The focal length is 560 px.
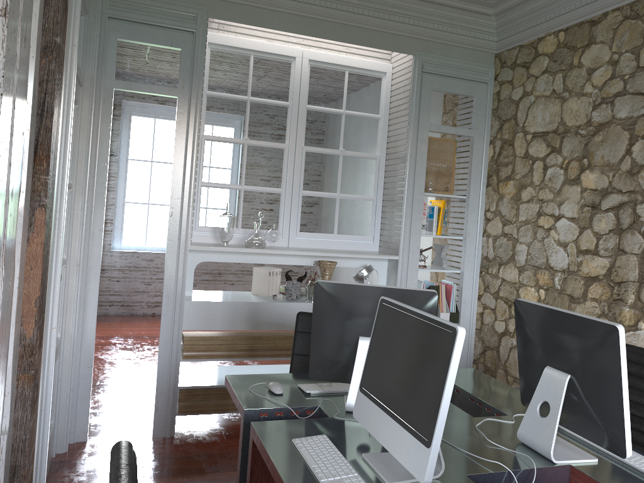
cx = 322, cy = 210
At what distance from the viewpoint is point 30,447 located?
1846 millimetres

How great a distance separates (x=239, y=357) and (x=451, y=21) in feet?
9.10

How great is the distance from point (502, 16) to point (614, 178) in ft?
5.03

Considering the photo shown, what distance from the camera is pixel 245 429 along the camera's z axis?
6.82 feet

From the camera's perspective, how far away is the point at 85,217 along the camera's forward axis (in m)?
3.30

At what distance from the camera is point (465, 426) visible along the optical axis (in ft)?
6.81

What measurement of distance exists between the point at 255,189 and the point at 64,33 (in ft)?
7.12

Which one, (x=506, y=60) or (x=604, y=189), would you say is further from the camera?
(x=506, y=60)

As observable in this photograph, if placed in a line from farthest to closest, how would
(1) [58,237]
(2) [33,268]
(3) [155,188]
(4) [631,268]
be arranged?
(3) [155,188]
(4) [631,268]
(1) [58,237]
(2) [33,268]

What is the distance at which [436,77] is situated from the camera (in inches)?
160

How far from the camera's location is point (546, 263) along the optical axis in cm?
359

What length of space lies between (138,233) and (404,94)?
4405mm

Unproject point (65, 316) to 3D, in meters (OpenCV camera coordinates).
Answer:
(-1.44, 0.59, 3.13)

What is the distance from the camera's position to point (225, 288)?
739 cm

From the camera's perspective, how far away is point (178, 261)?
349 centimetres

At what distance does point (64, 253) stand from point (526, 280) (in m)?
2.87

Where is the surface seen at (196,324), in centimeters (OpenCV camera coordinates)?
(-80, 73, 356)

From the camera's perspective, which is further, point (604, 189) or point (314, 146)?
point (314, 146)

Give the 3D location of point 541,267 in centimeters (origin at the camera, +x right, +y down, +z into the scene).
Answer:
(143, 37, 363)

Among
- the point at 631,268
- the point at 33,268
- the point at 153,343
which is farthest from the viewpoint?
the point at 153,343

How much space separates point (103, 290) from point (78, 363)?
379 centimetres

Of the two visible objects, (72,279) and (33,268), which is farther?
(72,279)

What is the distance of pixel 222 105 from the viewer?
155 inches
